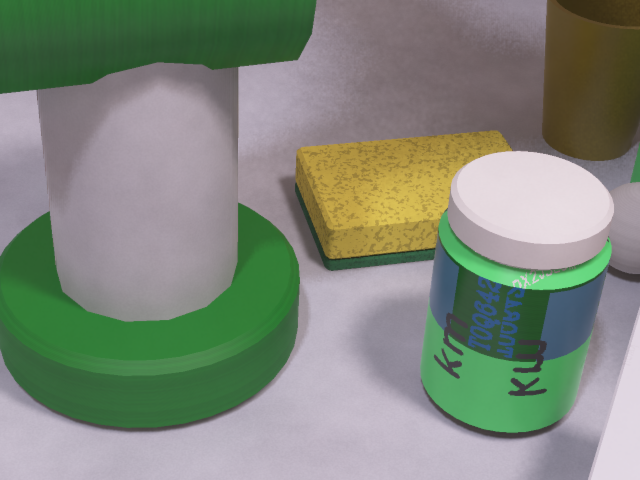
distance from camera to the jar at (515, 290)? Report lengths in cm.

40.5 cm

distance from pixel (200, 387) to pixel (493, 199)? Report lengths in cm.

13.1 cm

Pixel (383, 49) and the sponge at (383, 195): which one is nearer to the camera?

the sponge at (383, 195)

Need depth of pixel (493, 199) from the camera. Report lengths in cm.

41.2 cm

